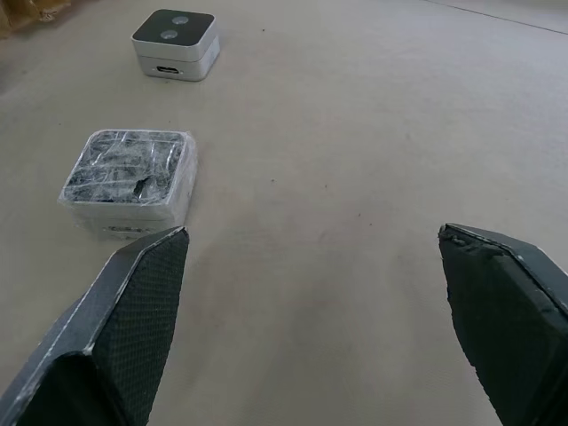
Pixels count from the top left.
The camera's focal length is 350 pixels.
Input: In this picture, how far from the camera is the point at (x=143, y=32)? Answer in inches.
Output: It's roughly 8 inches from the lens.
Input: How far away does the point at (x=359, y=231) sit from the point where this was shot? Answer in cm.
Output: About 15 centimeters.
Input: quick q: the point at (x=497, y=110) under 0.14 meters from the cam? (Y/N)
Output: N
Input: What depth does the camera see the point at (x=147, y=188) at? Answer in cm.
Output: It's roughly 13 centimeters from the lens.
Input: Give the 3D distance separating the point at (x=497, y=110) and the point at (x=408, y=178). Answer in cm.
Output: The distance is about 9 centimeters.
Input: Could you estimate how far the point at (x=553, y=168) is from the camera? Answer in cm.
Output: The point at (x=553, y=168) sits about 17 centimeters away.
